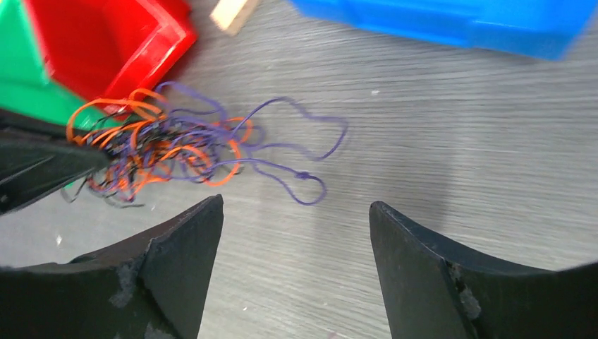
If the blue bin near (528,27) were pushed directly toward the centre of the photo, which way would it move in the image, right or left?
left
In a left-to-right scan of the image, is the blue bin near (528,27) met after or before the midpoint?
after
